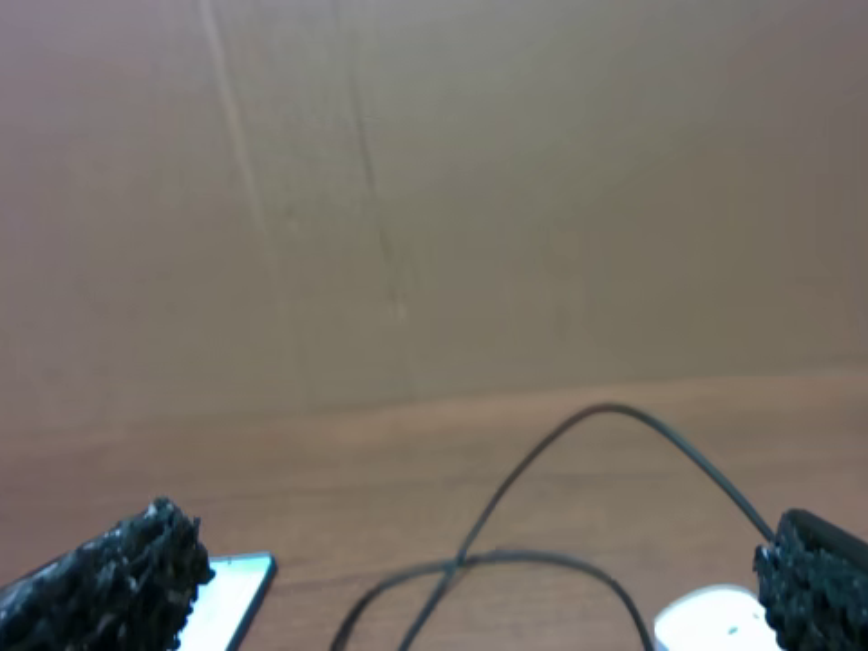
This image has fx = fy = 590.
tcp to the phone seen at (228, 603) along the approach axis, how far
~22.1 cm
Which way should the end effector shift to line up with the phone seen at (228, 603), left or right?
left
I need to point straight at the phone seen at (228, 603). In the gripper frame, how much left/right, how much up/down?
18.8 cm to the left, then 28.1 cm down
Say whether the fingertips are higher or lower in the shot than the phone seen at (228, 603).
higher
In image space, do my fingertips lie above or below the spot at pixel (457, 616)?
above
